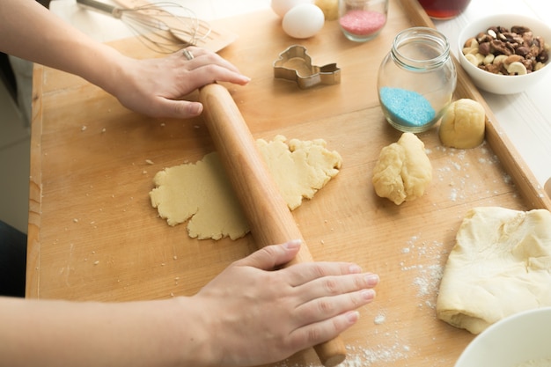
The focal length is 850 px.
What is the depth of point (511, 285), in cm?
78.6
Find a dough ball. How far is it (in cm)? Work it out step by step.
Pixel: (402, 170)
Endpoints: (392, 201), (415, 135)
Size in the image = √((415 − 392)² + (201 − 135)²) = 70 px
Physical size ≈ 7.0 cm
Depth = focal length × physical size / size in the image = 850 × 7.0 / 70 = 85.0 cm
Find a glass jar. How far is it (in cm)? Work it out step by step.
Pixel: (416, 79)
Endpoints: (407, 131), (426, 27)
Size in the image = √((426 − 407)² + (131 − 27)²) = 106 px
Physical size ≈ 11.4 cm
Depth = focal length × physical size / size in the image = 850 × 11.4 / 106 = 91.4 cm
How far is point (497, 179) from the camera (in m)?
0.88
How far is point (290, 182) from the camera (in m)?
0.90
